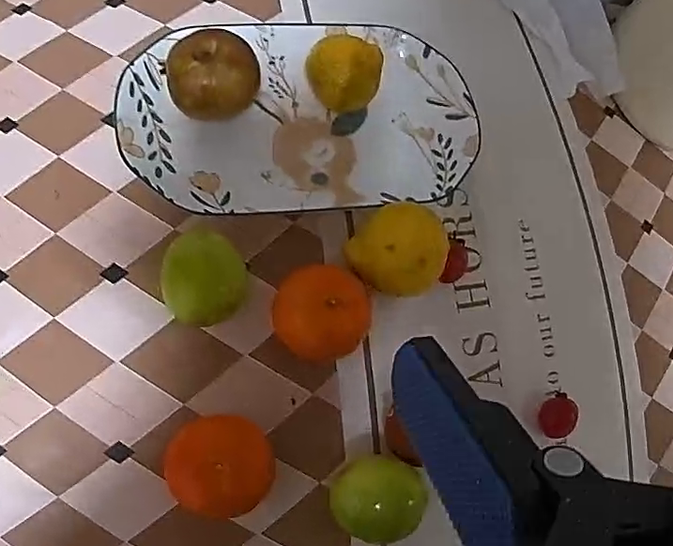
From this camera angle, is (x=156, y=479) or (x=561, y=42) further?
(x=561, y=42)

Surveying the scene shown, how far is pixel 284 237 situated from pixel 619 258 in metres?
0.304

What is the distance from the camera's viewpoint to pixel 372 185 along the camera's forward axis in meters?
0.419

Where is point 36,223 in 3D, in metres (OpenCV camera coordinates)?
(-0.206, -0.031, 0.359)

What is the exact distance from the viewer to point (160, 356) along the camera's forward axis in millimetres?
360

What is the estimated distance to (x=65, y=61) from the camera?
396mm

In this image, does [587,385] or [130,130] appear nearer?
[130,130]

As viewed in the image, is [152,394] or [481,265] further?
[481,265]

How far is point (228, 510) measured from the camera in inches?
12.17

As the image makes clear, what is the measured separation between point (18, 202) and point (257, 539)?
28.6cm

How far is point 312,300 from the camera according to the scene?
34.7 centimetres

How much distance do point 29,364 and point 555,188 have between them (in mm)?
436

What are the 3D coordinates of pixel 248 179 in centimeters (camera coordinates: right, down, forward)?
(-6.2, -6.6, 39.9)

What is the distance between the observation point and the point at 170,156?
388mm

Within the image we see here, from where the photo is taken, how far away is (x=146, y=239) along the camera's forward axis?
1.239 ft

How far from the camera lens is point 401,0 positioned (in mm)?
497

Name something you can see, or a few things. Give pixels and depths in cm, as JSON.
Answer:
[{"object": "yellow fruit", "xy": [399, 248], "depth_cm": 36.1}, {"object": "brown fruit", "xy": [213, 72], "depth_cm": 35.6}, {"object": "oval patterned plate", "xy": [418, 168], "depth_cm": 43.5}, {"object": "yellow citrus", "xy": [344, 69], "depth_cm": 38.8}, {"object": "green fruit", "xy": [204, 277], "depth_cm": 33.2}]

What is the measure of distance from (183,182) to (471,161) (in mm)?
215
